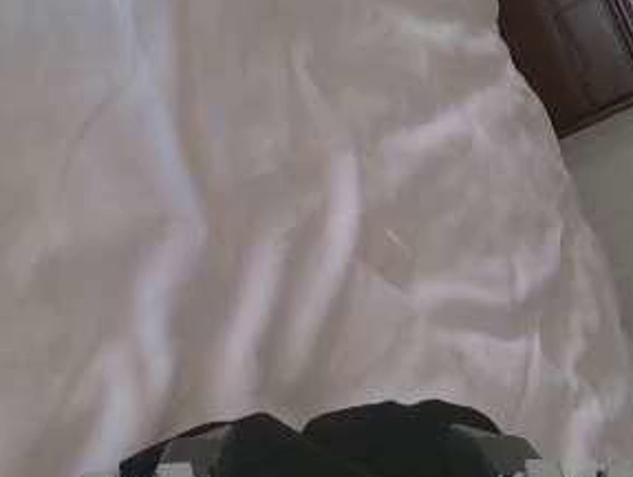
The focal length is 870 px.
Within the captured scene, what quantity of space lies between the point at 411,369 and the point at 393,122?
0.25 metres

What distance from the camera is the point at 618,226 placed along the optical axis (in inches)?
137.58

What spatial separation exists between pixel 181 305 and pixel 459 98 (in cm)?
67.7

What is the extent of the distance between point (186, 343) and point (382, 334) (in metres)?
0.18

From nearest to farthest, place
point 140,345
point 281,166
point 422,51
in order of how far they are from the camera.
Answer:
point 140,345
point 281,166
point 422,51

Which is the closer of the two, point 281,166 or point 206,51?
point 206,51

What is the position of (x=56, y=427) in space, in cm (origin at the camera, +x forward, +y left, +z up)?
(22.6, 6.8, -5.0)

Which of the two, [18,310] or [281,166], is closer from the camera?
[18,310]

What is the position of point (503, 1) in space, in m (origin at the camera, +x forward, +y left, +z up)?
(2.970, -0.636, 0.803)

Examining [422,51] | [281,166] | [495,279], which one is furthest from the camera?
[422,51]

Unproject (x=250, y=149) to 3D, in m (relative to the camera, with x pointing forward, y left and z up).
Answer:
(0.381, 0.029, 0.039)

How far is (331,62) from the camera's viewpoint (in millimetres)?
554

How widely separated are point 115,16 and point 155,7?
0.03 m

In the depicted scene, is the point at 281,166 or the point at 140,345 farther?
the point at 281,166

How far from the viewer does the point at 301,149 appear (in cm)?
43.6

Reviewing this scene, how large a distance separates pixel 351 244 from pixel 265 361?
0.401 feet

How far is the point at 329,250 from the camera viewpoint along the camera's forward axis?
431 millimetres

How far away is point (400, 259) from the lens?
56.4 cm

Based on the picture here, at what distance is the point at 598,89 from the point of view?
2.96 meters

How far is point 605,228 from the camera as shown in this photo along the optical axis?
11.518 ft

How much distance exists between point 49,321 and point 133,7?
0.434ft

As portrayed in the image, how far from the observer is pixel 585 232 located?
58.92 inches

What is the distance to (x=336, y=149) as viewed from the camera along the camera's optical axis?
489mm
